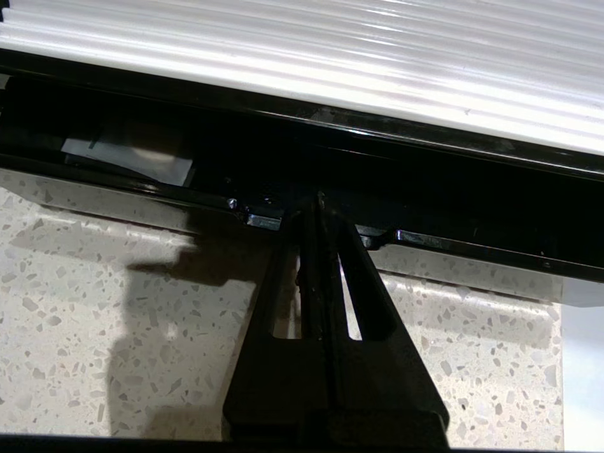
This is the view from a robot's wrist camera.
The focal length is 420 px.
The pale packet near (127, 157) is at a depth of 0.15 m.
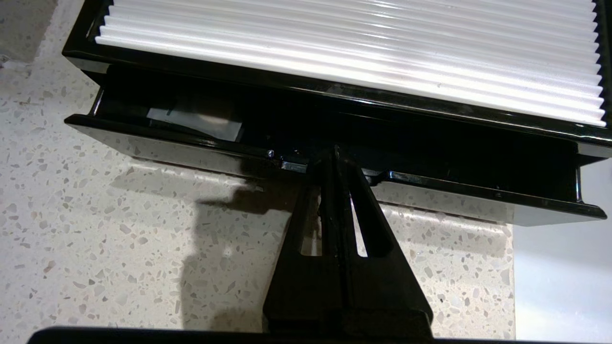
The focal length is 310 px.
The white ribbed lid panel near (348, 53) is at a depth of 0.12 m.
